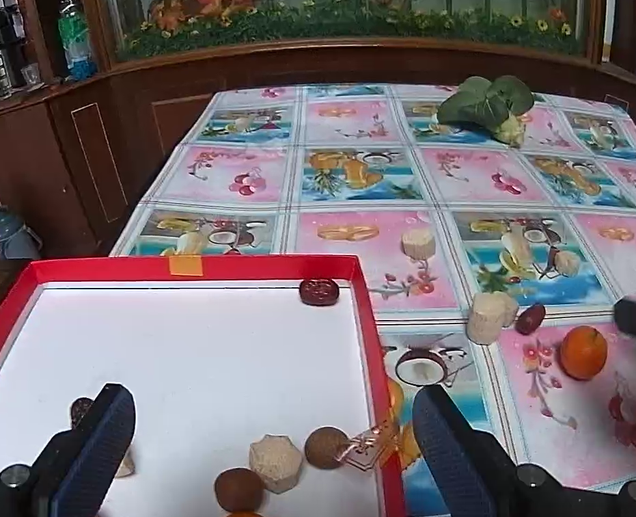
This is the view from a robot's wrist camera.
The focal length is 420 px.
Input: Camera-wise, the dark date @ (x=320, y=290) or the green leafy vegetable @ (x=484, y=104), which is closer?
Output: the dark date
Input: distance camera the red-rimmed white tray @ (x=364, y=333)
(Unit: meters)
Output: Around 0.26 meters.
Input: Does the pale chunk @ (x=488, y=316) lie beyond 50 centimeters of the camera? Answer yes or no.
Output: no
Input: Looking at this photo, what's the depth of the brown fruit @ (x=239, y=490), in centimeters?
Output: Depth: 17 centimeters.
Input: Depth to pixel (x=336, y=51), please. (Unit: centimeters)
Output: Close to 123 centimeters.
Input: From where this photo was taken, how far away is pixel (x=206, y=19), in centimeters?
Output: It's 121 centimeters away.
